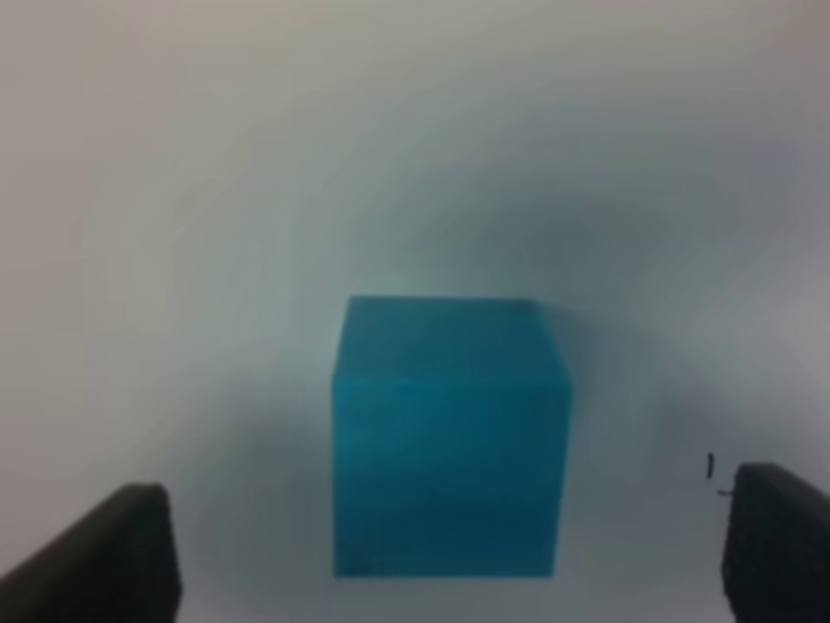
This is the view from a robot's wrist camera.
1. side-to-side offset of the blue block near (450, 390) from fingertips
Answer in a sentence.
The left/right gap between the gripper fingers and the blue block near (450, 390) measures 0.003 m to the right.
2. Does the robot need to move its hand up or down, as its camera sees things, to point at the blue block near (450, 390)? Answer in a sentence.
Seen from the hand camera, aiming at the blue block near (450, 390) calls for a shift up.
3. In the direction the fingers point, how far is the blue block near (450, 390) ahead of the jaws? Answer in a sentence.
Along where the gripper points, the separation between its tips and the blue block near (450, 390) is 0.014 m.
